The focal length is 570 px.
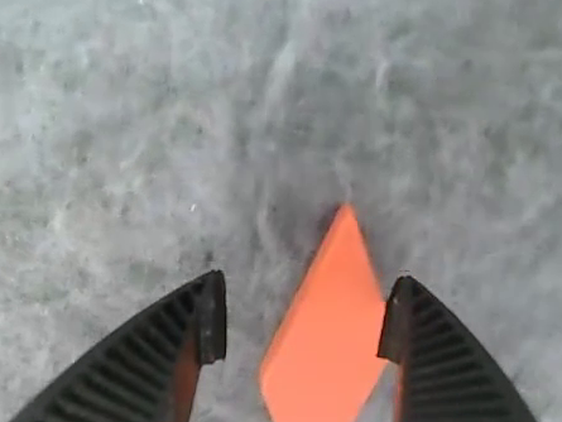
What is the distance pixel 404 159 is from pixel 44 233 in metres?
0.085

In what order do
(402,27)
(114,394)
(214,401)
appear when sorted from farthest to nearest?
1. (214,401)
2. (402,27)
3. (114,394)

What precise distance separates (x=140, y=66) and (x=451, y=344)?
0.276 ft

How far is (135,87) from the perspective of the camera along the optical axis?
4.85 inches

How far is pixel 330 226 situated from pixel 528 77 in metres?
0.055

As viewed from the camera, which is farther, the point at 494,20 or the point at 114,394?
the point at 494,20

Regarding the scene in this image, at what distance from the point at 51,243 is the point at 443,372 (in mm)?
91

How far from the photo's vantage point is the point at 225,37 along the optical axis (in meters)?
0.121

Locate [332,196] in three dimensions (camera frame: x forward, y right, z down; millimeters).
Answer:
(134, 12, -3)

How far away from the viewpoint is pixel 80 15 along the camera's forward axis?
11.8 cm

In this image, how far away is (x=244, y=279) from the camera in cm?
13.9

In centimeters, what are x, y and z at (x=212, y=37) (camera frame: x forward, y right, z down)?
(12.1, -1.5, -3.7)

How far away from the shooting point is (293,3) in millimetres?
120

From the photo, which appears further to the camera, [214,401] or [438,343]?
[214,401]

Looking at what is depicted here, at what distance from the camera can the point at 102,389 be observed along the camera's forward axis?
0.091m

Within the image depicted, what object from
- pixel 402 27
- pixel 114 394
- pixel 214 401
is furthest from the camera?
pixel 214 401

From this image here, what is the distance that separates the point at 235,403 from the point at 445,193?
0.248 ft

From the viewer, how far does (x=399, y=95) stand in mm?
127

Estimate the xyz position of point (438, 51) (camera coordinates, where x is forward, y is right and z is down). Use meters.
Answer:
(0.125, 0.034, -0.035)

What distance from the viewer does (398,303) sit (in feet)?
0.385

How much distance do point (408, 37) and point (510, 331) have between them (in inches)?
3.14

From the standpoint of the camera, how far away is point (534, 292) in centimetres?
14.6

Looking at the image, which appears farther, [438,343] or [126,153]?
[126,153]
